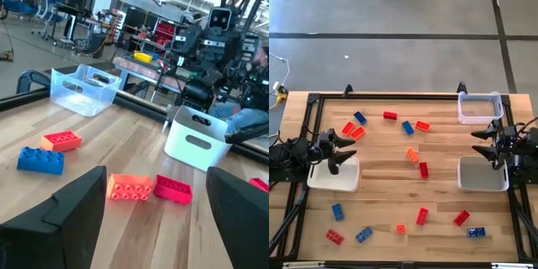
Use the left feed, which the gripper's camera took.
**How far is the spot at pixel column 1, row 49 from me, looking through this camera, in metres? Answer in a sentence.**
The range from the camera to the spot at pixel column 1, row 49 is 3.57 m.

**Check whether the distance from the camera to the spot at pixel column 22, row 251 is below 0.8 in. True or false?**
false

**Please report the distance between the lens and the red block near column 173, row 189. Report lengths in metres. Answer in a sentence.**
The range from the camera to the red block near column 173, row 189 is 0.40 m.

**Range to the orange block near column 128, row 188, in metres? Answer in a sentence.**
The camera sees the orange block near column 128, row 188 at a depth of 0.36 m.

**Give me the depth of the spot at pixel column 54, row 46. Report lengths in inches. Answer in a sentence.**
Relative to the camera, the spot at pixel column 54, row 46 sits at a depth of 174 in.

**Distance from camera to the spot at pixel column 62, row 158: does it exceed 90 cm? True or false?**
false

